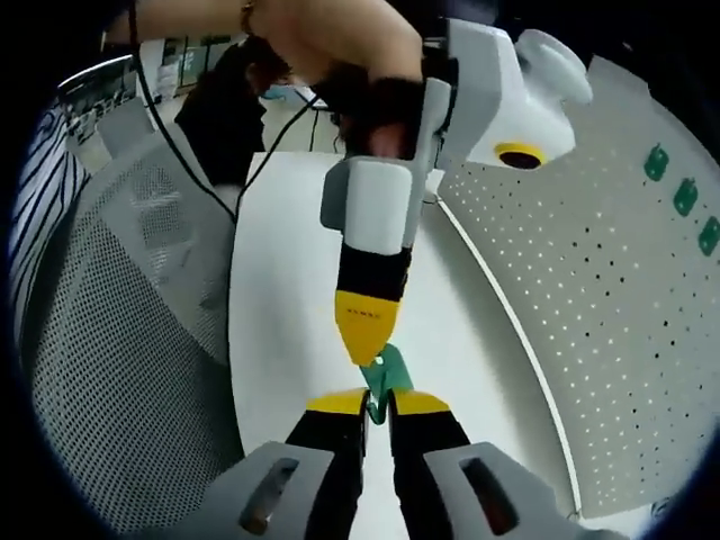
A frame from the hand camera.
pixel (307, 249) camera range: 299 millimetres
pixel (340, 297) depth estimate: 99 millimetres
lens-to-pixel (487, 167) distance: 342 millimetres
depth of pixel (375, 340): 106 millimetres
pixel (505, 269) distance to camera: 333 millimetres
